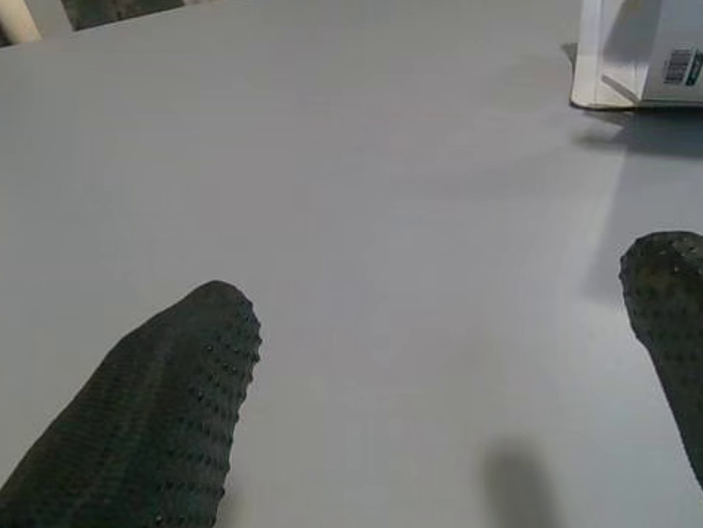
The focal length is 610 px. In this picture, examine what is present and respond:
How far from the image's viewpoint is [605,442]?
0.14 m

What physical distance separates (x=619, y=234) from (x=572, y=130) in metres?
0.09

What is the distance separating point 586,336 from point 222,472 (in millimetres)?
123

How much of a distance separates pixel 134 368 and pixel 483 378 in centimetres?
11.4

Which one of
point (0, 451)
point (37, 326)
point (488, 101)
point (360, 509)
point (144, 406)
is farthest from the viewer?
point (488, 101)

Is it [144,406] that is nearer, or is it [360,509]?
[144,406]

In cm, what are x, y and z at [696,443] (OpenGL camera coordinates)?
(4.7, -2.4, -7.9)

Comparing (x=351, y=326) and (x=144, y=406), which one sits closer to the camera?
(x=144, y=406)

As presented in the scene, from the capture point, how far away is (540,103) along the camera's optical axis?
0.31 m

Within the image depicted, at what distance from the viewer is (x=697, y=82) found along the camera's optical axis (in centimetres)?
24.3

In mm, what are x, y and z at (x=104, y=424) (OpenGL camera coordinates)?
(-26, -17, -65)

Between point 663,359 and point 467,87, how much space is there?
0.27 meters

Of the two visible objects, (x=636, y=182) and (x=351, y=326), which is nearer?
(x=351, y=326)

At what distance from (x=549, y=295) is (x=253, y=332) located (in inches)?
4.65

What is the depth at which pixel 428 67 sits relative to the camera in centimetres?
36.3

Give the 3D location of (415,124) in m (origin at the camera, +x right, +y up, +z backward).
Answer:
(0.033, 0.071, -0.303)

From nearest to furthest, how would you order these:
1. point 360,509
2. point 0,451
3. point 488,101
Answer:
point 360,509, point 0,451, point 488,101

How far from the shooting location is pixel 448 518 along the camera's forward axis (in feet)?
0.45

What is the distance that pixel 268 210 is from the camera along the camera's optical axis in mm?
253

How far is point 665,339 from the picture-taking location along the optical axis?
0.09 meters

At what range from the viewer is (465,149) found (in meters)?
0.28

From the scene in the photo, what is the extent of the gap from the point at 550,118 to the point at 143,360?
26.6 centimetres

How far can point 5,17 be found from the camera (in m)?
1.18
